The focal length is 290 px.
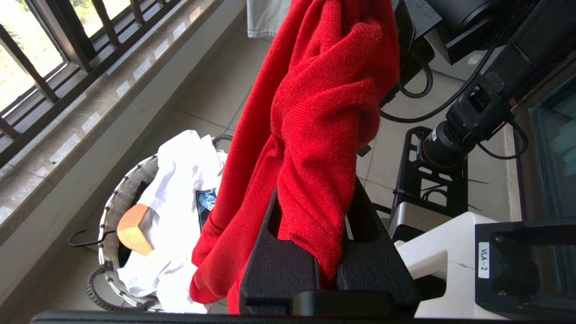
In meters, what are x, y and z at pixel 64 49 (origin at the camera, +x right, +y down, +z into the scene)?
(-0.618, -0.319, 0.798)

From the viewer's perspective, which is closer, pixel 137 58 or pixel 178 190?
pixel 178 190

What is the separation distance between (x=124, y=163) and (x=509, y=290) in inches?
43.17

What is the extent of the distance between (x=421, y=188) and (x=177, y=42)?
948mm

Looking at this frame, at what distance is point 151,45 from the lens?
1.009 m

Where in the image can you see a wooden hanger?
[135, 227]

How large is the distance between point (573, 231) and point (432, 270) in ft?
0.674

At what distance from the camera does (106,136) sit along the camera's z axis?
0.881 metres

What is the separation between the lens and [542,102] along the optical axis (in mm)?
1407

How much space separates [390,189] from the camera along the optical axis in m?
1.171

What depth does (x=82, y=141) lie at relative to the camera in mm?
788

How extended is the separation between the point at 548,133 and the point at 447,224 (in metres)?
1.337

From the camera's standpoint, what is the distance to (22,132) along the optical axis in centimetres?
70.2

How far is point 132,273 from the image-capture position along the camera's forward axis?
1.960 feet

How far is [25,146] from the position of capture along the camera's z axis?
0.734 m

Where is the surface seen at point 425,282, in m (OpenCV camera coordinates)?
(0.243, 0.210, 0.514)

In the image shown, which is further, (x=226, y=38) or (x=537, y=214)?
(x=226, y=38)

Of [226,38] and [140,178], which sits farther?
[226,38]
